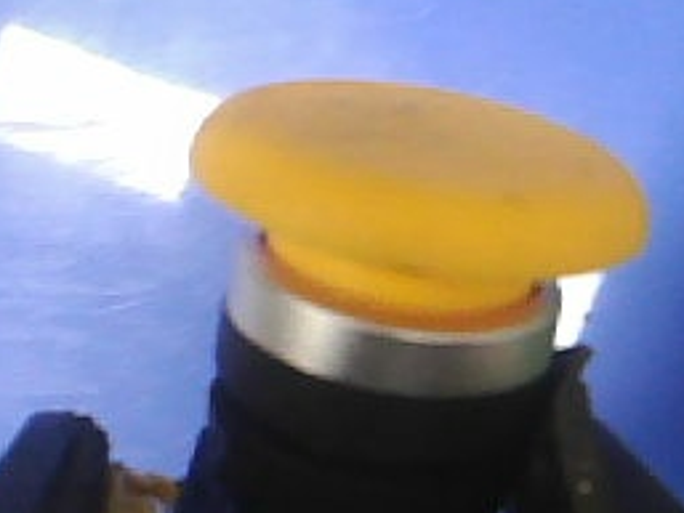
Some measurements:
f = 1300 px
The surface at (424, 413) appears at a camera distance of 106 mm.
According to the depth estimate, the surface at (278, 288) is 108 mm from the camera.
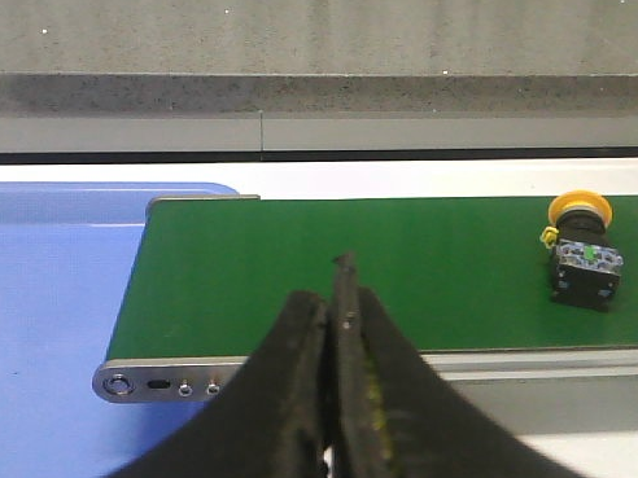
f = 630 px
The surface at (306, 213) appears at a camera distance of 450 mm.
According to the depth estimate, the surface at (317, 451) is 88 mm from the camera.
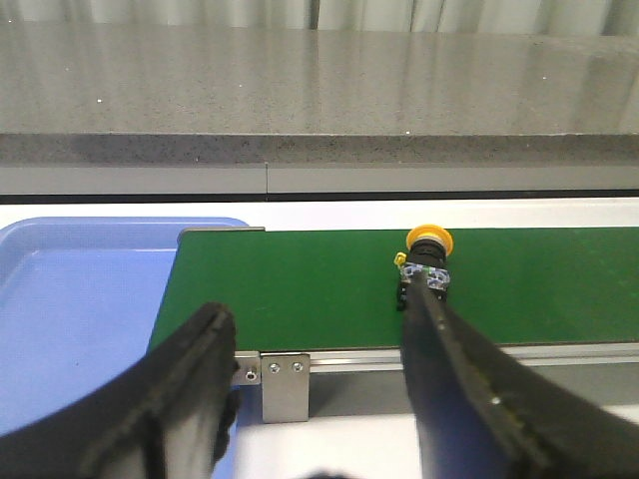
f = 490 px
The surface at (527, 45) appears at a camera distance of 1052 mm.
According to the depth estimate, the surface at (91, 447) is 62 mm from the camera.
